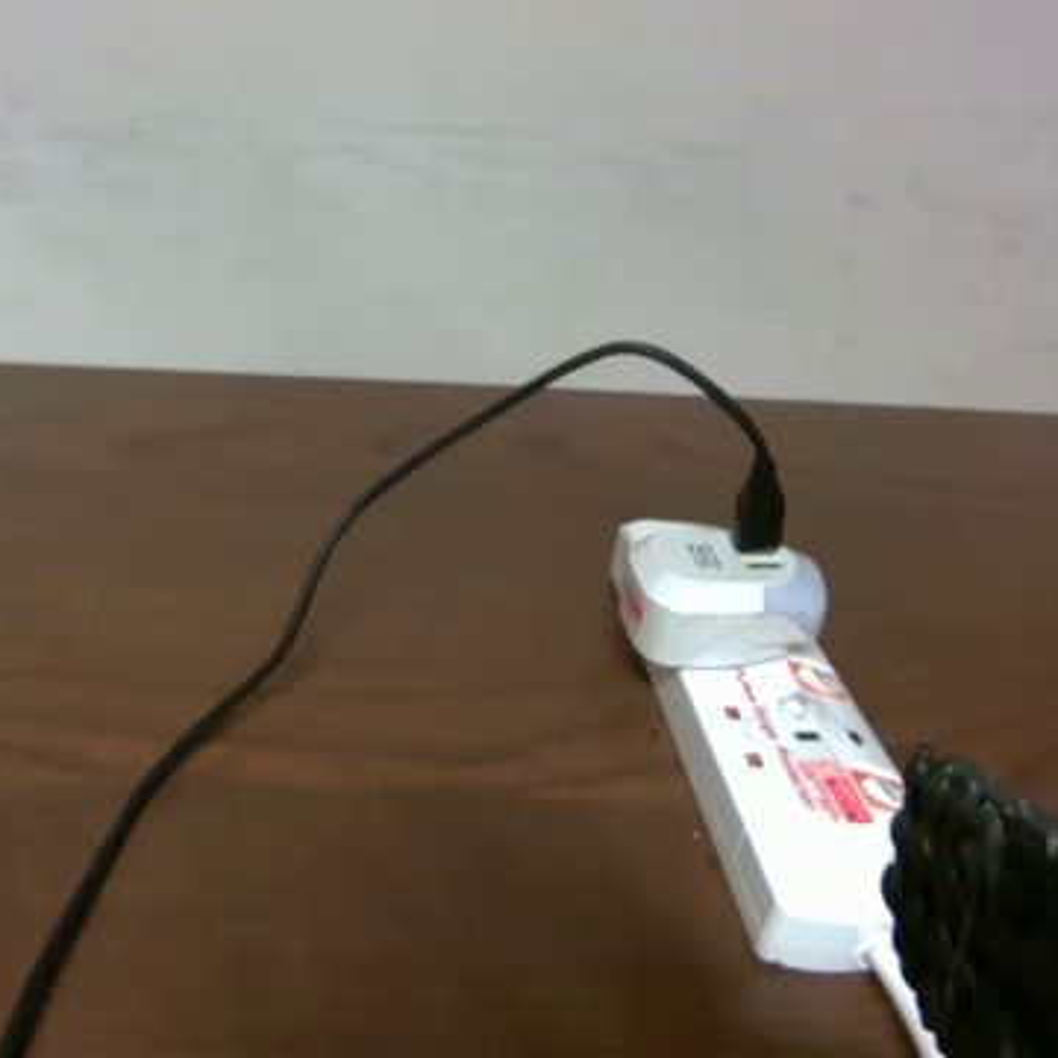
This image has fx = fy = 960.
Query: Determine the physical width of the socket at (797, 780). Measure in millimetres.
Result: The physical width of the socket at (797, 780) comes out to 63 millimetres.
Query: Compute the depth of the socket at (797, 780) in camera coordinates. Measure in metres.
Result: The socket at (797, 780) is at a depth of 0.298 metres.
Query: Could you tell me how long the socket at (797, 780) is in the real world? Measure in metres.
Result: Measured along its longest side, the socket at (797, 780) is about 0.106 metres.
